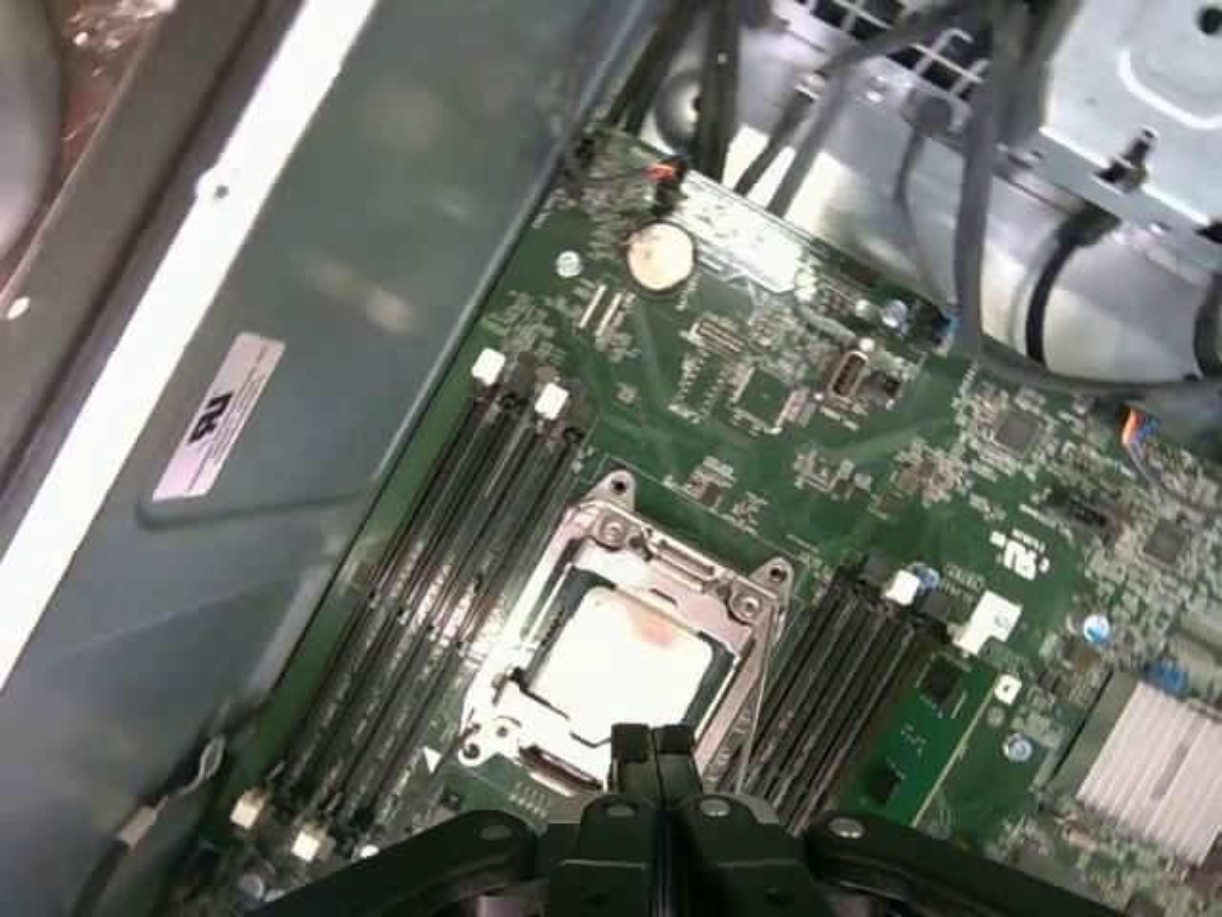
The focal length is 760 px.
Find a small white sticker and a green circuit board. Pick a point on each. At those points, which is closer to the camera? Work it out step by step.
Small white sticker: at (218, 421), depth ≈ 12.3 cm
Green circuit board: at (974, 478), depth ≈ 23.3 cm
Comparison: 12.3 < 23.3
Closer to the camera: small white sticker
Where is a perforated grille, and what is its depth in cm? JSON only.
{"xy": [951, 62], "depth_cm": 22.4}
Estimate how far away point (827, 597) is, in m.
0.230
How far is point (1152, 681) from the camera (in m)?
0.232
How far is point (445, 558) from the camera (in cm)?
23.2
